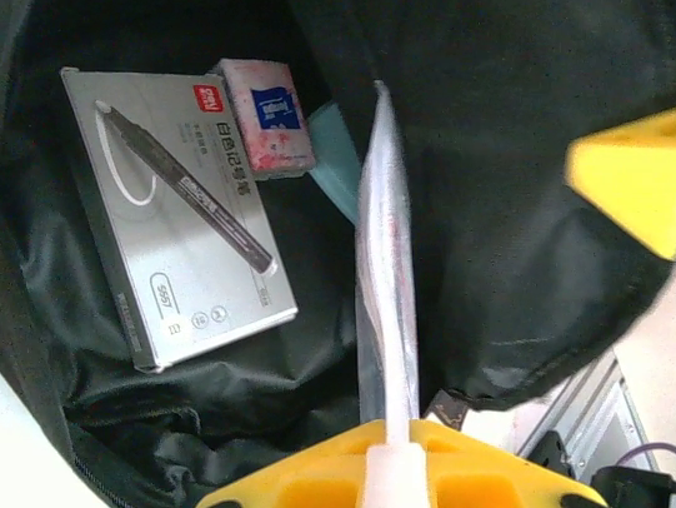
Q1. In this photo, which way must the grey box at [190, 297] travel vertically to reach the bag at [265, 393]: up or down?
A1. Down.

Q2. which way would the grey box at [190, 297] have to go, left or right, to be in the middle of the frame horizontally?
A2. Right.

Q3. Is the width of the grey box at [190, 297] greater than 100mm?
A3. Nope.

Q4. The location of the red label at [208, 94]: how do I move the bag at [265, 393] there, using the camera's left/right, up/down and forward/back?
A4. 25mm to the left, 171mm up, 26mm back.

